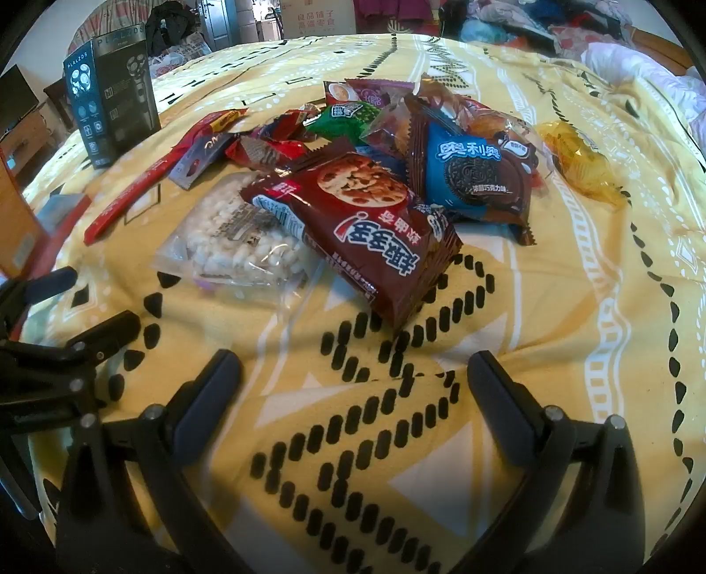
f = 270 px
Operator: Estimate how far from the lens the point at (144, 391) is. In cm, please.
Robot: Roughly 9.0 cm from the viewpoint.
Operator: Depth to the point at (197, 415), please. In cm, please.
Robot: I'd say 6.8 cm.
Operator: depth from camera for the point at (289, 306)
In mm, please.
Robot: Maybe 114 mm.
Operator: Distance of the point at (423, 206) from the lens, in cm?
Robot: Approximately 11.6 cm.
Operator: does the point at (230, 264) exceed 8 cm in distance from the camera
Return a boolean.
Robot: true
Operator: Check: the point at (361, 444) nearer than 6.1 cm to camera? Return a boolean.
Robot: false
